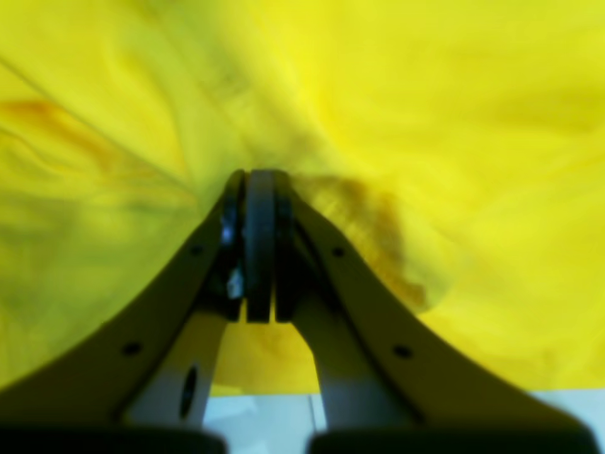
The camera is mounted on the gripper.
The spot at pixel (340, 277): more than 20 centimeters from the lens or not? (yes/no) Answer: no
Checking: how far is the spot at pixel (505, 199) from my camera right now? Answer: Estimated at 13.3 centimeters.
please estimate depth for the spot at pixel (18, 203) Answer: It's 12.4 centimeters away.
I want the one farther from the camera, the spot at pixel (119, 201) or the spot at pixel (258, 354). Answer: It's the spot at pixel (258, 354).
